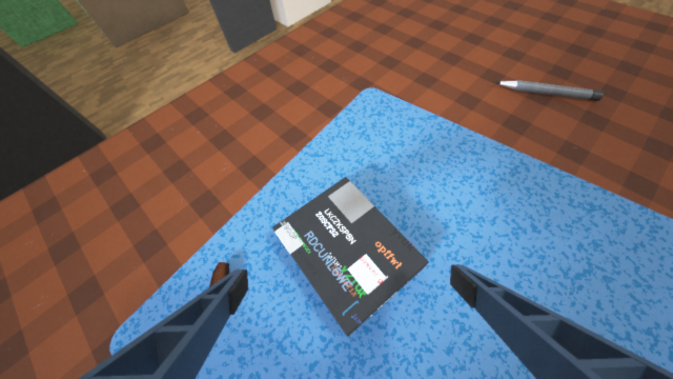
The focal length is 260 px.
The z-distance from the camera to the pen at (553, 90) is 25.6 cm.
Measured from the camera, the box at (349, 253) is 16.6 cm away.
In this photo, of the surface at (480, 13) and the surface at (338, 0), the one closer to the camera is the surface at (480, 13).
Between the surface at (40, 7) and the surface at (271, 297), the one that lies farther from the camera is the surface at (40, 7).
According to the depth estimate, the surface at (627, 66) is 27.7 cm from the camera.
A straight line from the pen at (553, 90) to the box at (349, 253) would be 26.4 cm long.
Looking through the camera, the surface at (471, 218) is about 19.9 cm away.
